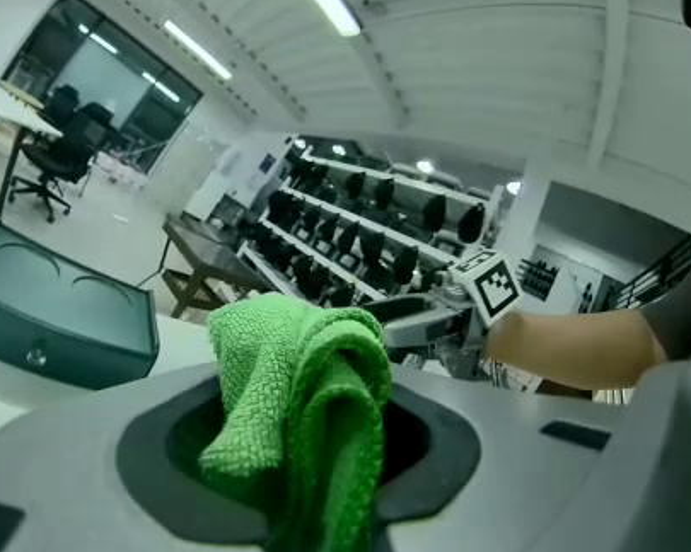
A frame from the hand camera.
> Report the point-to-point distance between pixel (405, 106) and pixel (471, 327). Use m.
2.94 m
> Is the camera closer to pixel (405, 106) than to pixel (427, 92)? (Y/N)
N
> How far are pixel (427, 92) and pixel (111, 254) from each other, in m?
3.30 m
> Which sits in front relative to the camera, pixel (111, 254) or pixel (471, 327)?
pixel (471, 327)
> Work out how far pixel (156, 254) is from the camera's viewpoint. Use m.
2.31 m
> What distance separates pixel (132, 210) from the camera, in m?
2.82 m
> how far is it pixel (132, 210) to pixel (487, 154)
Use m.
4.46 m
> What's the range from the camera to pixel (487, 154), in m?
2.18 m
